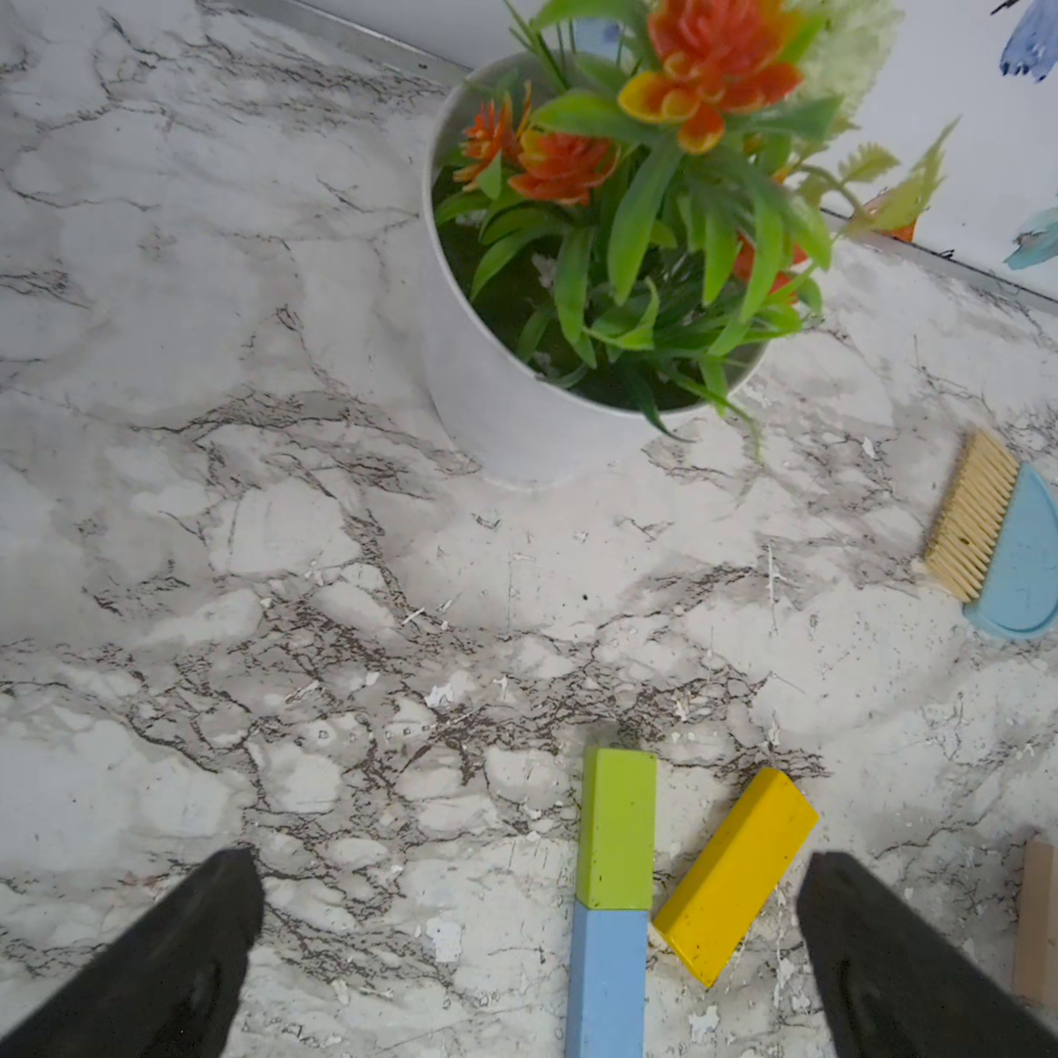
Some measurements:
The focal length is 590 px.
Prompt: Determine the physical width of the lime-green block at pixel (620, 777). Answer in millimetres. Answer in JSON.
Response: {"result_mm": 33}

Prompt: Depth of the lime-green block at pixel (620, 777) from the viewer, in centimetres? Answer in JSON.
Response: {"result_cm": 26.3}

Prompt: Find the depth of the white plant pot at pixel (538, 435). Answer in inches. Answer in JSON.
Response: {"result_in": 8.2}

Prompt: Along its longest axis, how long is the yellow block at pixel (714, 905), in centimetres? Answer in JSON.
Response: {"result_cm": 9.1}

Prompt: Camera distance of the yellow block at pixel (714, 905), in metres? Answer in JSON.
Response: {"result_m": 0.264}

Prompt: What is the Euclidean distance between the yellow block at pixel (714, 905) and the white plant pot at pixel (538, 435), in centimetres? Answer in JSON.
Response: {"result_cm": 21.0}

